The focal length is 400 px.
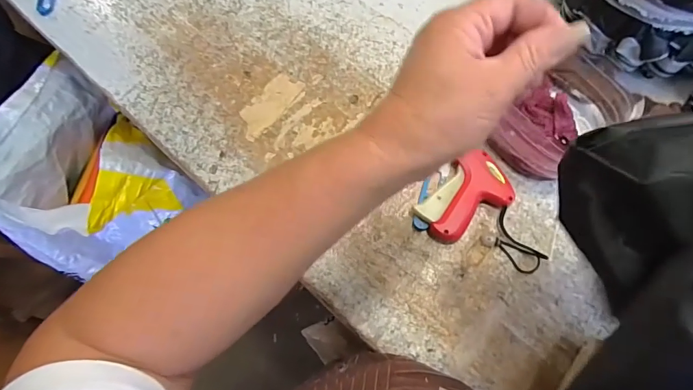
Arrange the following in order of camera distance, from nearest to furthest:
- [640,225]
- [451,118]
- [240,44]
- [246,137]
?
[451,118] < [640,225] < [246,137] < [240,44]

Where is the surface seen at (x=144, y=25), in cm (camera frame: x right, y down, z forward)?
(-32.2, -27.3, 64.8)

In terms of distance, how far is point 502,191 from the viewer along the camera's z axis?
0.488 meters

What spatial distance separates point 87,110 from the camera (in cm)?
80.0

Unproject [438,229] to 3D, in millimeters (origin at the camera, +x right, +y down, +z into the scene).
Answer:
(111, 41, 478)

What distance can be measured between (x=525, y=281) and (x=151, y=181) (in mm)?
577

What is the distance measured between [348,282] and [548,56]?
35.3cm

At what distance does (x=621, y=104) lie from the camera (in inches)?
18.65

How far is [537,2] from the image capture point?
20.0 cm

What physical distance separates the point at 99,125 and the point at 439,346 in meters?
0.809

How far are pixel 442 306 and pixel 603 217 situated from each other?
0.274 meters

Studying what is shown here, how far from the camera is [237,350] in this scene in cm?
116.8

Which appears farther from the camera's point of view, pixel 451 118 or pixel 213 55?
pixel 213 55

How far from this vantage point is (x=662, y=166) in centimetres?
19.5

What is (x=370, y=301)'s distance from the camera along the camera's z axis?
18.93 inches

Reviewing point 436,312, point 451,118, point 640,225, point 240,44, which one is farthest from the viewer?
point 240,44

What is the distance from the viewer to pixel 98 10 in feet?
2.175

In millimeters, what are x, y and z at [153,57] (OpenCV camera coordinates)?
(-298, -214, 629)

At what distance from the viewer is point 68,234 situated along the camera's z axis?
2.323ft

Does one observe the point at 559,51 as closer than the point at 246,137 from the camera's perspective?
Yes

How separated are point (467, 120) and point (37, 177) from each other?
2.570 feet

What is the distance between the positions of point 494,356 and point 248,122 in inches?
17.18

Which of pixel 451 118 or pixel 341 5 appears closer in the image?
pixel 451 118
